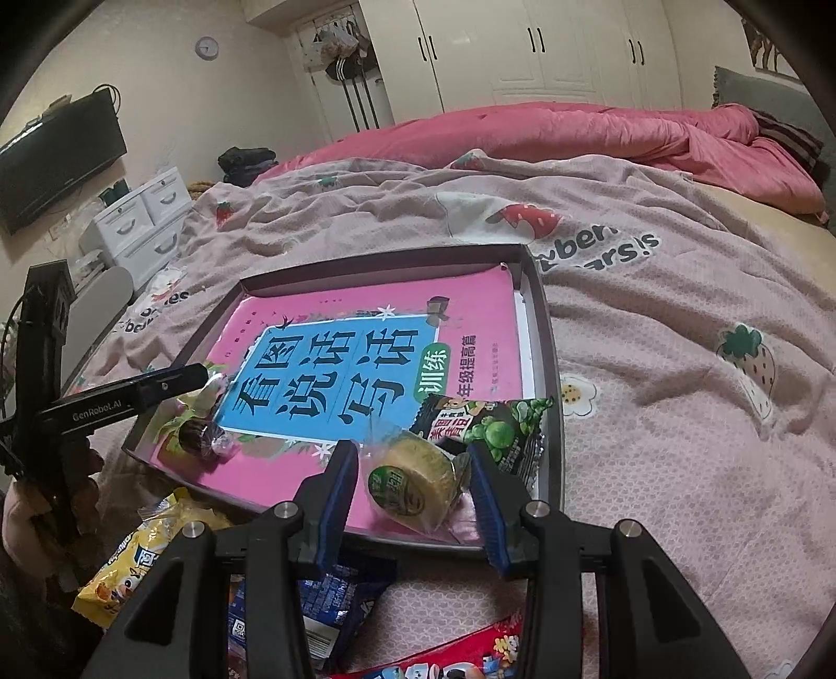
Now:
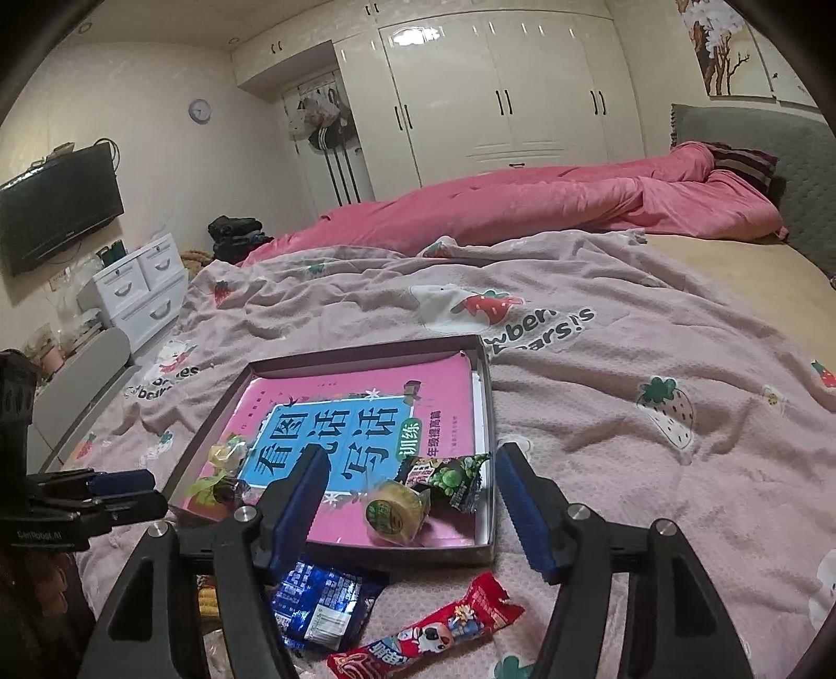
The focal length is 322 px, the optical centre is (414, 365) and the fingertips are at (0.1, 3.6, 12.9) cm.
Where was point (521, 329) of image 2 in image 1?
[574, 246]
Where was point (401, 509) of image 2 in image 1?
[423, 483]
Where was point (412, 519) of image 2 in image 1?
[439, 498]
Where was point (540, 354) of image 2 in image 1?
[602, 275]
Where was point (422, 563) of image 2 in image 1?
[448, 556]
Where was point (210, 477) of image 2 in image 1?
[179, 419]
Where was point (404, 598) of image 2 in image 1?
[416, 604]
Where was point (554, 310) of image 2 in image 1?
[615, 228]
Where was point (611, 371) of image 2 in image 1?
[691, 307]
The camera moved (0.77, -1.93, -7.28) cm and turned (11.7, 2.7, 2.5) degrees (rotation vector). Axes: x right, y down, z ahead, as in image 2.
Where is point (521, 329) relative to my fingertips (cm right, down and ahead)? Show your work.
In image 1: (574, 246)
Lens distortion: too large to triangulate
Estimated depth: about 34.5 cm
Right of the camera: about 12.0 cm
Down from the camera: about -4.0 cm
Offset = (right, down, depth) - fingertips = (12.0, -4.0, 34.5) - (0.1, 3.6, 12.9) = (11.9, -7.6, 21.6) cm
Between the fingers? no
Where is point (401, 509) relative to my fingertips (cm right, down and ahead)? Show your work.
In image 1: (423, 483)
Lens distortion: too large to triangulate
Estimated depth: about 17.8 cm
Right of the camera: about -0.7 cm
Down from the camera: about 8.6 cm
Offset = (right, down, depth) - fingertips = (-0.7, 8.6, 17.8) - (0.1, 3.6, 12.9) = (-0.8, 5.0, 4.9) cm
Between the fingers? no
